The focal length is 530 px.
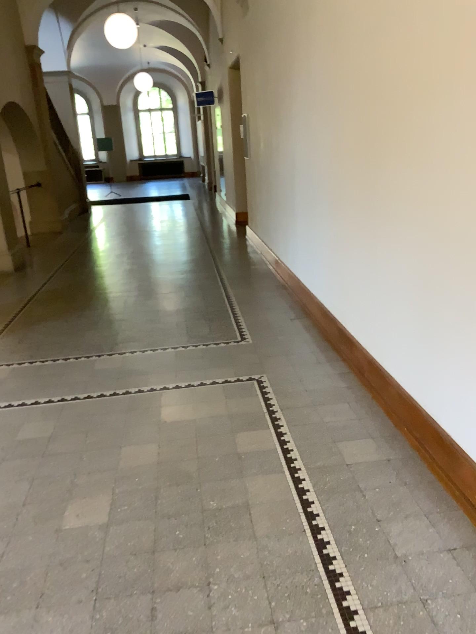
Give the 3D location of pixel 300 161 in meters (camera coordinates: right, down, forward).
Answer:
(0.55, -1.29, 4.61)

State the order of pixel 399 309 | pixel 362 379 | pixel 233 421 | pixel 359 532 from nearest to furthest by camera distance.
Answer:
1. pixel 359 532
2. pixel 399 309
3. pixel 233 421
4. pixel 362 379

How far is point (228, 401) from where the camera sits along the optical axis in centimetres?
326

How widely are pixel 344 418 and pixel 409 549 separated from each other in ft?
3.31

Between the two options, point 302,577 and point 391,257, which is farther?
point 391,257

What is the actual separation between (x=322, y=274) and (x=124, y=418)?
2006mm

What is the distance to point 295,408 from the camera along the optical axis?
3105 millimetres

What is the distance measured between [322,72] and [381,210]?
1.44 m

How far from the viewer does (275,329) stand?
4.41 m

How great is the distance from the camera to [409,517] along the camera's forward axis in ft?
7.08

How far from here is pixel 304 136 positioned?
4371 millimetres

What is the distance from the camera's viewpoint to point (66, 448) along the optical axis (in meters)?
2.84

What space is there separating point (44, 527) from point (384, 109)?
2.54m

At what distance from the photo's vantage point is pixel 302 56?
4.22 m

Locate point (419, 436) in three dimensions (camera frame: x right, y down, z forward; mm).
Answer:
(892, 617, 2607)

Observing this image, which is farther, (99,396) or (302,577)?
(99,396)

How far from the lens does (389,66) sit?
2607mm

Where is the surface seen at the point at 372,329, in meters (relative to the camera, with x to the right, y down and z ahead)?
(0.82, 0.12, 3.24)

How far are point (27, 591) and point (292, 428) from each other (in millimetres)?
1481

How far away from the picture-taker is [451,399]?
7.60 ft

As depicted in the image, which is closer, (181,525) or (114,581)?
(114,581)

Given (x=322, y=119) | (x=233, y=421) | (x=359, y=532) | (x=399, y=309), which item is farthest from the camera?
(x=322, y=119)

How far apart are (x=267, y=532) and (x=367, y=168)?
2.04 meters
